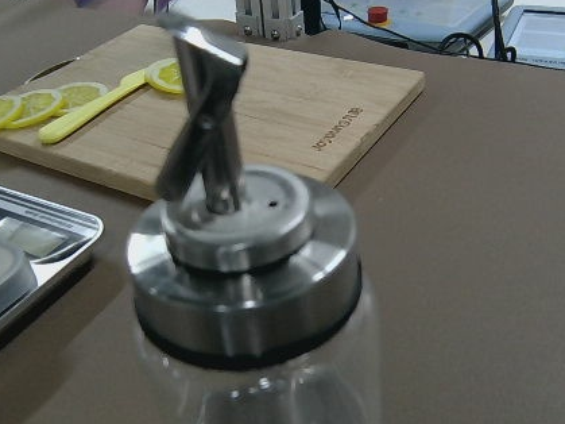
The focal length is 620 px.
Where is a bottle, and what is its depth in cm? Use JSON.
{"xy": [258, 334], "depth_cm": 14.5}
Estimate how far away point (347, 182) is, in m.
0.442
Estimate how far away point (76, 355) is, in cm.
33.0
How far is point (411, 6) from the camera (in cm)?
92.8
